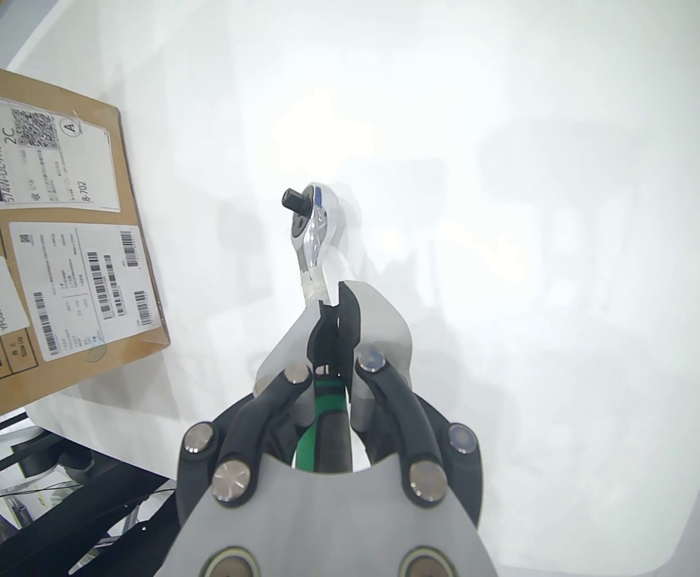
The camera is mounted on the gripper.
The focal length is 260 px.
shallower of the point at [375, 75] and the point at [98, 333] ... the point at [375, 75]
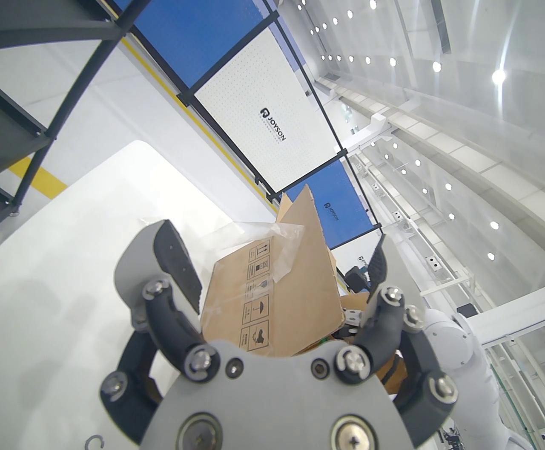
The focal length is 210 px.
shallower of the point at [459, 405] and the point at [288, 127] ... the point at [459, 405]
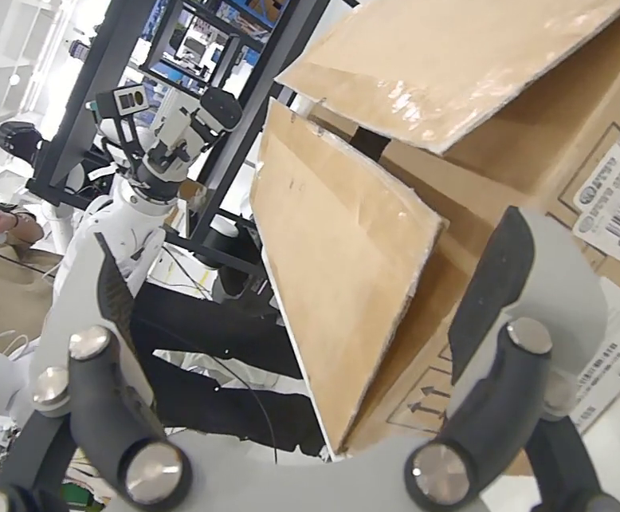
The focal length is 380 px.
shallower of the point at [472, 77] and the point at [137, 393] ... the point at [137, 393]
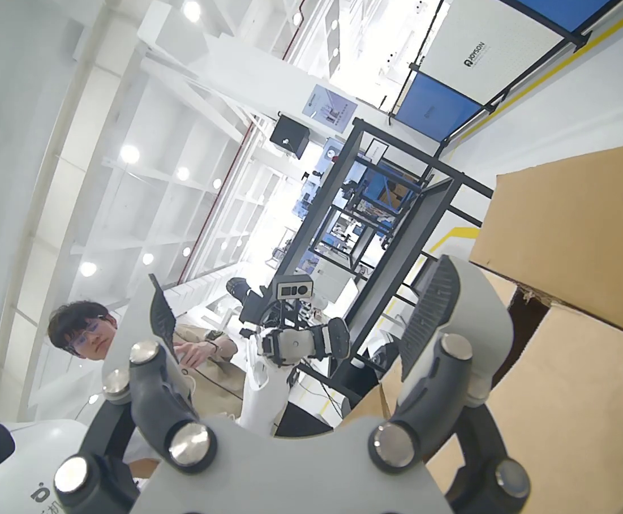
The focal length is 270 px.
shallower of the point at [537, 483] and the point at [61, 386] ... the point at [537, 483]
